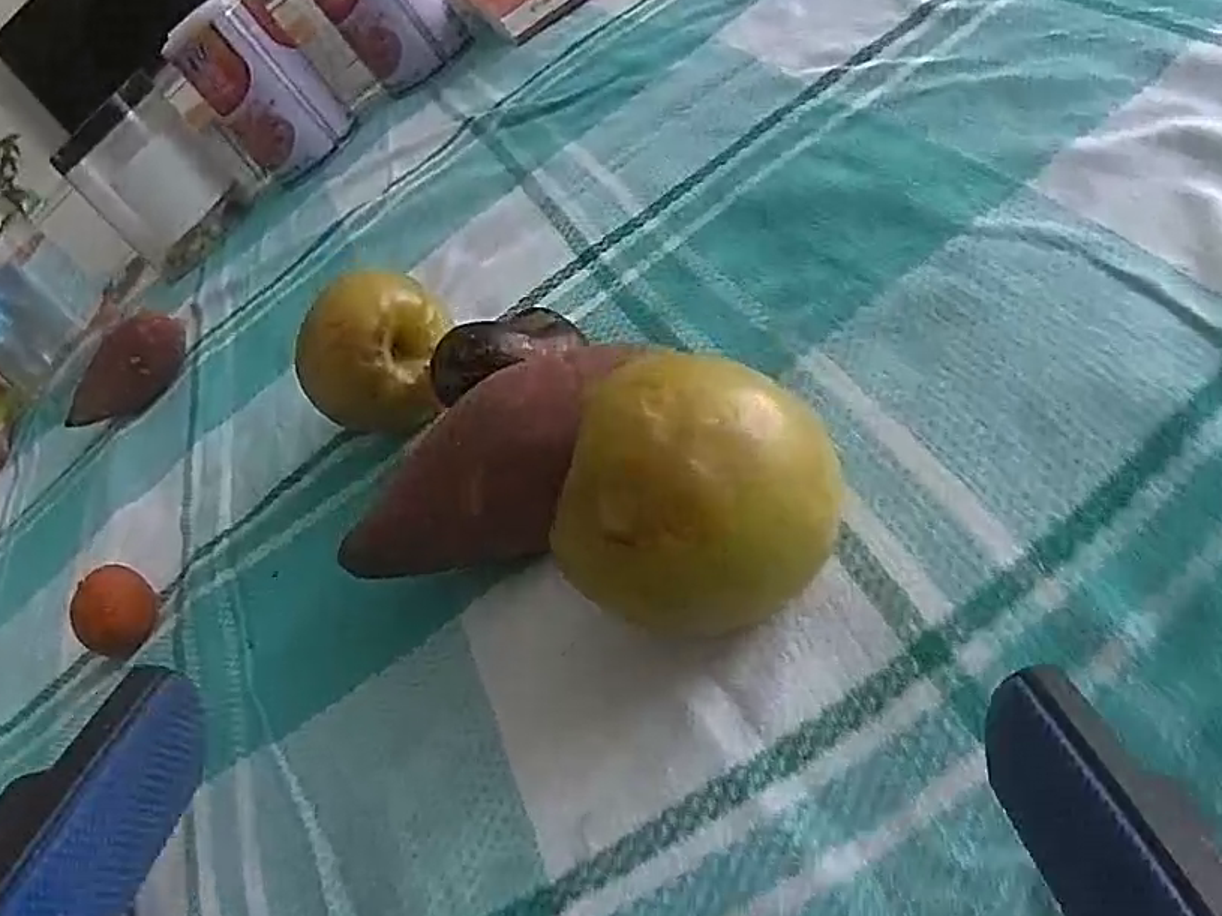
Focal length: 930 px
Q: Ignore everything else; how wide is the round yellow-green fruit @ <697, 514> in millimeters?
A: 47 mm.
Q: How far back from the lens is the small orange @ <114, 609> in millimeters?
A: 275 mm.
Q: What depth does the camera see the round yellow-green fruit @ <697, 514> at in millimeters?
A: 145 mm.
